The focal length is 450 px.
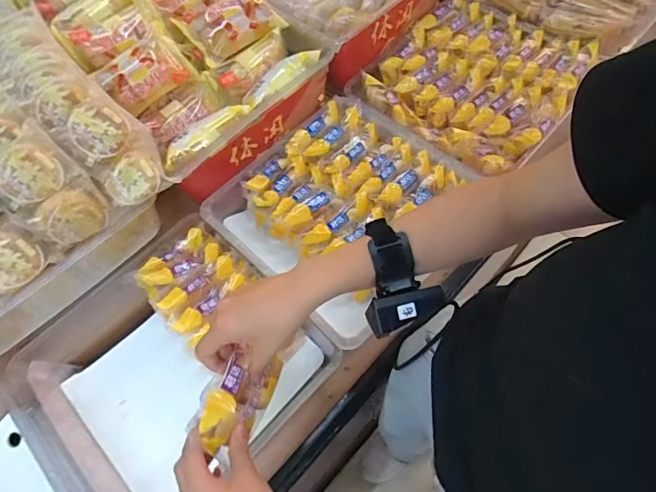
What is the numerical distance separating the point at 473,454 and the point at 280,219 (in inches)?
13.97

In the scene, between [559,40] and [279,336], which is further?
[559,40]

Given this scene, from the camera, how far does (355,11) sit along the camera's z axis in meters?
0.653

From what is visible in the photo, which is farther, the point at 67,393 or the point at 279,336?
the point at 67,393

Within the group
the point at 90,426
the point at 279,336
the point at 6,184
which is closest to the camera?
the point at 279,336

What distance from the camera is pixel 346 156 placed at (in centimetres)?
64.3

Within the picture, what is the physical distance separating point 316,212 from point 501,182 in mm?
282

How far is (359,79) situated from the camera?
72.6 centimetres

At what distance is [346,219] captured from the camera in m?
0.598

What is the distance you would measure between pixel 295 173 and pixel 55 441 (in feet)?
1.451

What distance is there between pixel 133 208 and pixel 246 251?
0.482 ft

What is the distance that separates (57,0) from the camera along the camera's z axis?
25.29 inches

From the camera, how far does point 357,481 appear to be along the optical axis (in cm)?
116.9

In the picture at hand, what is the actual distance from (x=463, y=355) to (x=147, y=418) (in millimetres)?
420

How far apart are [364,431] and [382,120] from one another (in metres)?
0.822

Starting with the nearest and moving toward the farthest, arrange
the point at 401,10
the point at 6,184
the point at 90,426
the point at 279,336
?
the point at 279,336
the point at 6,184
the point at 90,426
the point at 401,10

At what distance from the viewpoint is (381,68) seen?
0.718 m

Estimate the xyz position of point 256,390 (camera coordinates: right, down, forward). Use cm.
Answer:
(-7.0, 14.1, 44.8)

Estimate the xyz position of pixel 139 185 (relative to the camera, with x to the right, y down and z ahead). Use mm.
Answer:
(-218, -70, 519)

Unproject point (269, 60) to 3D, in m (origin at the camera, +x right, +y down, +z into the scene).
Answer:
(-0.087, -0.274, 0.648)

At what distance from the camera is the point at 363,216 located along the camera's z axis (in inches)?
23.92

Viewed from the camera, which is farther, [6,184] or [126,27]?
[126,27]

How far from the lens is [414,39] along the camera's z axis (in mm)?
733
